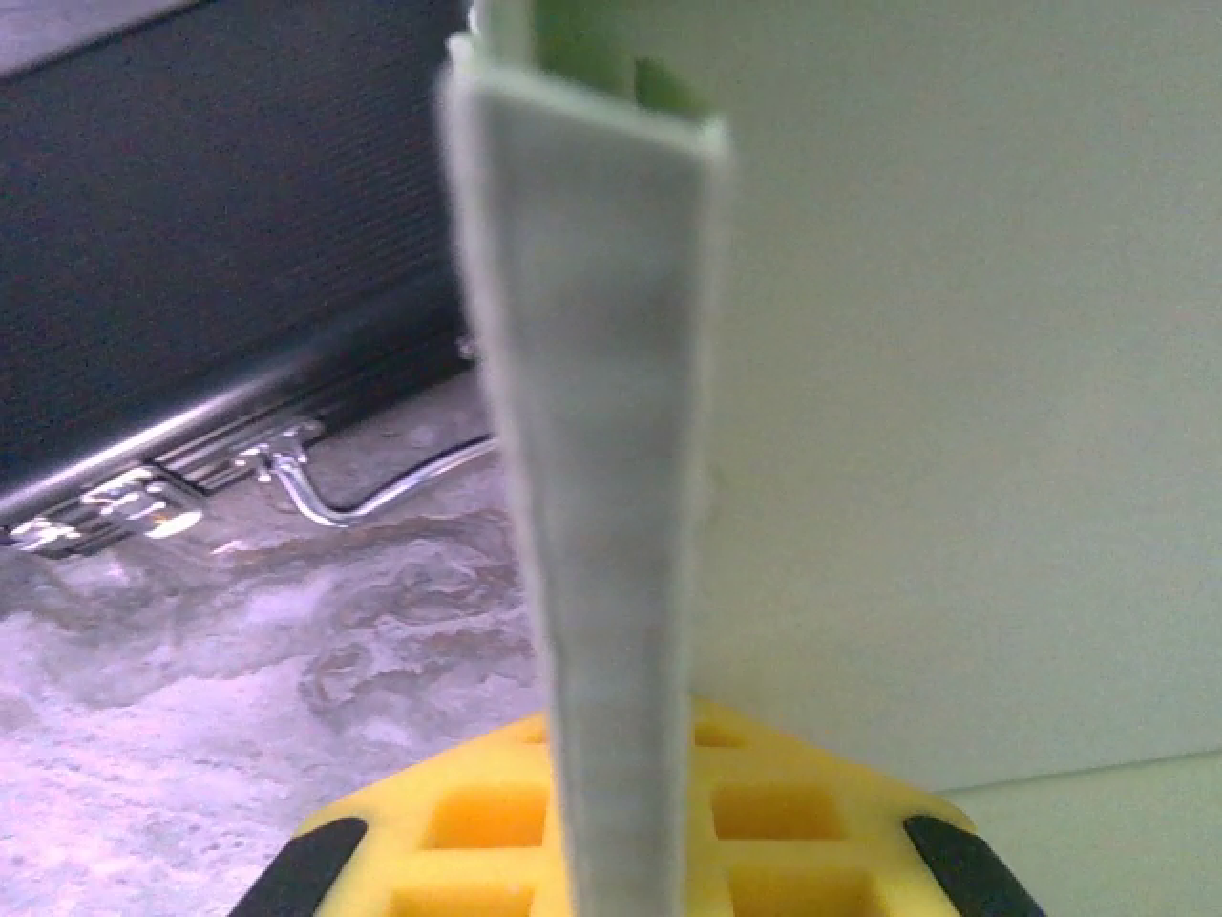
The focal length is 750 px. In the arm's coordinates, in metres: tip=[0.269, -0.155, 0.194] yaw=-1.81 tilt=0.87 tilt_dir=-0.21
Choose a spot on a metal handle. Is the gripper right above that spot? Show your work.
Metal handle: pixel (281, 459)
Spot straight below the gripper: (654, 777)
Offset right in the picture ≈ -0.136 m
Offset up in the picture ≈ 0.109 m
Picture right, in the arm's axes = (cos(yaw), sin(yaw)) = (cos(-1.81), sin(-1.81)) = (-0.237, -0.972)
Picture up, in the arm's axes = (-sin(yaw), cos(yaw)) = (0.972, -0.237)
Move = offset right · picture right + offset up · picture up = -0.136 · (-0.237, -0.972) + 0.109 · (0.972, -0.237) = (0.138, 0.106) m
New position = tip + move = (0.269, -0.155) + (0.138, 0.106) = (0.407, -0.049) m
Distance to move = √(0.138² + 0.106²) = 0.174 m
Lined up (within 0.02 m)? 0.174 ≥ 0.02, so no
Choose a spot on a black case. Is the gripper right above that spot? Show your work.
Black case: pixel (226, 272)
Spot straight below the gripper: (654, 777)
Offset right in the picture ≈ -0.150 m
Offset up in the picture ≈ 0.167 m
Picture right, in the arm's axes = (cos(yaw), sin(yaw)) = (cos(-1.81), sin(-1.81)) = (-0.237, -0.972)
Picture up, in the arm's axes = (-sin(yaw), cos(yaw)) = (0.972, -0.237)
Move = offset right · picture right + offset up · picture up = -0.150 · (-0.237, -0.972) + 0.167 · (0.972, -0.237) = (0.198, 0.106) m
New position = tip + move = (0.269, -0.155) + (0.198, 0.106) = (0.467, -0.049) m
Distance to move = √(0.198² + 0.106²) = 0.225 m
Lined up (within 0.02 m)? 0.225 ≥ 0.02, so no
